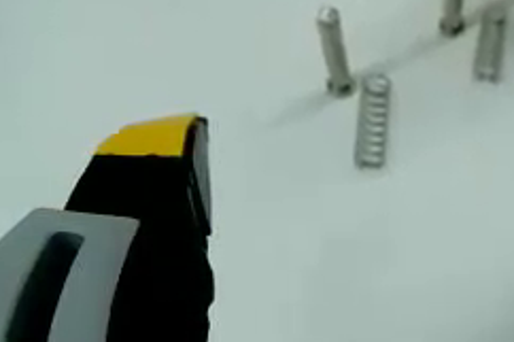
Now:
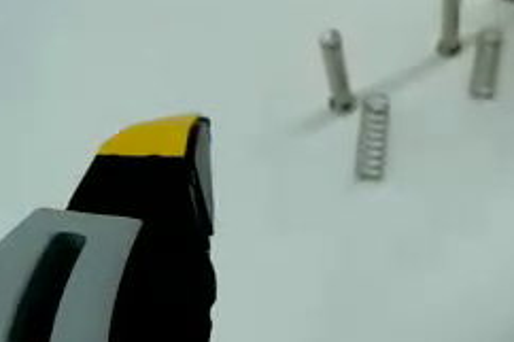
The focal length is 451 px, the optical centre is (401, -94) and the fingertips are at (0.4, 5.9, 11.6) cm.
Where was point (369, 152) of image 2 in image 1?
[369, 138]
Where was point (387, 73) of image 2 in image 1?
[387, 52]
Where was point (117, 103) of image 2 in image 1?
[111, 89]
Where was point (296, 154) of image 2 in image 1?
[294, 139]
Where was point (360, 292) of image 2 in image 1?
[361, 286]
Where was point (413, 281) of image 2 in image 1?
[416, 274]
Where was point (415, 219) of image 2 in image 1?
[418, 209]
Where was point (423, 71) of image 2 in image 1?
[425, 50]
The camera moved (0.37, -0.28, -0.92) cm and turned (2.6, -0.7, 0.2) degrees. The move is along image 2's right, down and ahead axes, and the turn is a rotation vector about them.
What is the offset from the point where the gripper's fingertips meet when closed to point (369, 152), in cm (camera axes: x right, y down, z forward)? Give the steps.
Match in image 1: (369, 138)
Lens distortion: too large to triangulate
Depth ≈ 21.8 cm
Right of the camera ≈ -1.8 cm
Down from the camera ≈ 13.3 cm
Offset = (right, down, depth) - fingertips = (-1.8, 13.3, 21.8) - (0.4, 5.9, 11.6) = (-2.2, 7.4, 10.2) cm
Would closing now pinch that exact spot? no
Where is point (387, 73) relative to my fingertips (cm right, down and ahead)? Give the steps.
Match in image 1: (387, 52)
Lens distortion: small
Without the rotation = (387, 52) rotated by (-2.6, 0.7, -0.2) degrees = (393, 75)
Disparity in x = 393 - 387 = 6 px, too small to triangulate
Depth ≈ 27.6 cm
Right of the camera ≈ -0.9 cm
Down from the camera ≈ 10.7 cm
Offset = (right, down, depth) - fingertips = (-0.9, 10.7, 27.6) - (0.4, 5.9, 11.6) = (-1.3, 4.8, 16.0) cm
Would closing now pinch that exact spot? no
